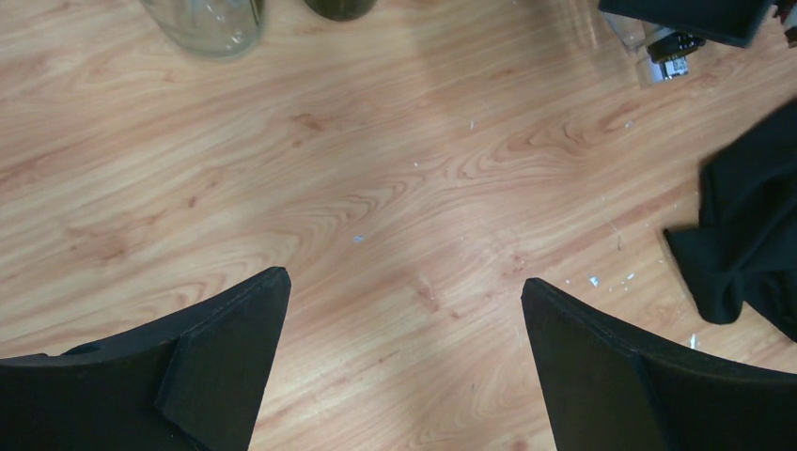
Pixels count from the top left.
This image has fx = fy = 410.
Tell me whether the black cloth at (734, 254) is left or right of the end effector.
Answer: Right.
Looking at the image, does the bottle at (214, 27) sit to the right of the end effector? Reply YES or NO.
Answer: NO.
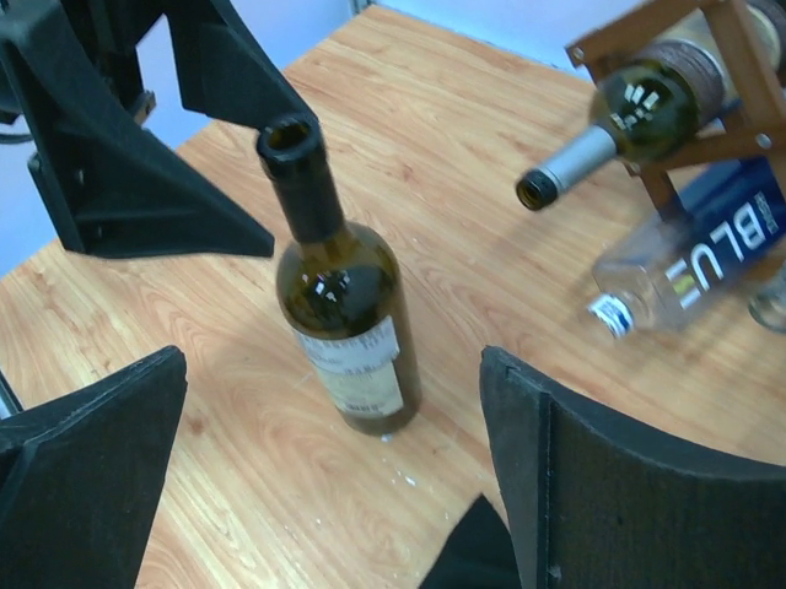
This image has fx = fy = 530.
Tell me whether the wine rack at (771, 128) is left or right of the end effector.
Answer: Right.
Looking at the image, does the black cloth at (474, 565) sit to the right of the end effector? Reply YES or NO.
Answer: YES.
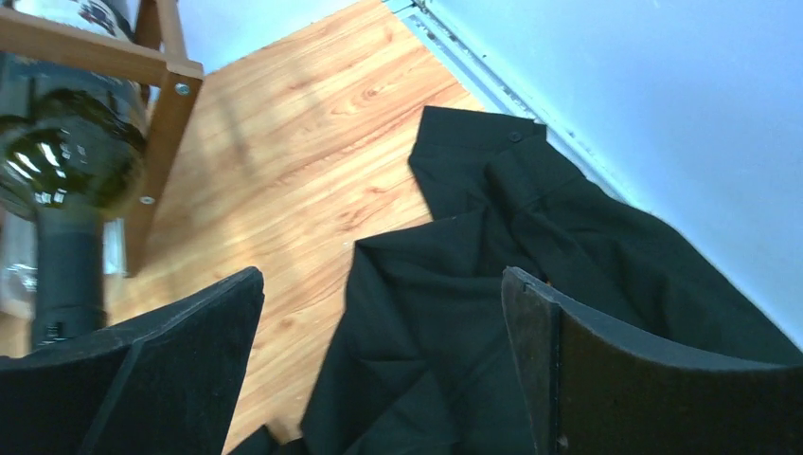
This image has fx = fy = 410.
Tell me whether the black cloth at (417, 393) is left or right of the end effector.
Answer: Right.
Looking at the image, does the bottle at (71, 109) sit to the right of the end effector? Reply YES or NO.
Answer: NO.
